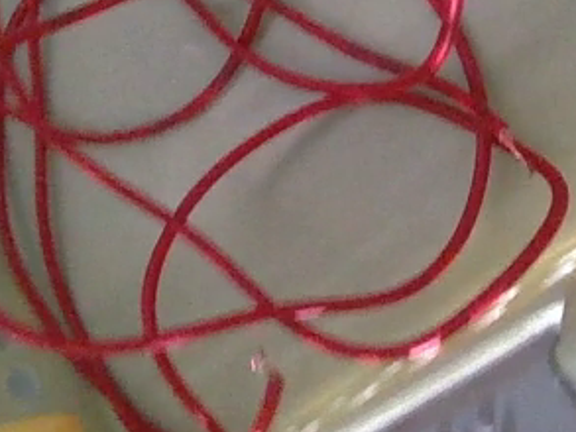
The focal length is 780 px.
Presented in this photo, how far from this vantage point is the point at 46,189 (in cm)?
22.4

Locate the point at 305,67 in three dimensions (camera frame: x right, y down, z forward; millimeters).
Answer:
(4, -36, 186)

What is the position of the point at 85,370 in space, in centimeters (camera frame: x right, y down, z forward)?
(-5.5, 4.2, 21.8)

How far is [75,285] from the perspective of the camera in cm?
22.4

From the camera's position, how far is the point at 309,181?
0.189m

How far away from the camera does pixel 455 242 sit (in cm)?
17.2

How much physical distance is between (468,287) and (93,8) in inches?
4.88

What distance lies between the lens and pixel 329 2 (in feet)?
0.595

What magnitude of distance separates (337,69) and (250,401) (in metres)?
0.087

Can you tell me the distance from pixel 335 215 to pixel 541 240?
5.0 centimetres

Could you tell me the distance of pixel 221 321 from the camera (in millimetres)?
199

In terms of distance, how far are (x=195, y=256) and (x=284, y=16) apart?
0.066 m

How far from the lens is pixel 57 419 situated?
0.298 feet

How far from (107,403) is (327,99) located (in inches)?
4.17

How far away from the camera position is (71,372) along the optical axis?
0.719 ft

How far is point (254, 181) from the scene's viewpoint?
195 millimetres

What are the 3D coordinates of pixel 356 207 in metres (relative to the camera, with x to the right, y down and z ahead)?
(0.017, -0.002, 0.184)

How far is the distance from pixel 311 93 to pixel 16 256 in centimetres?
10.0
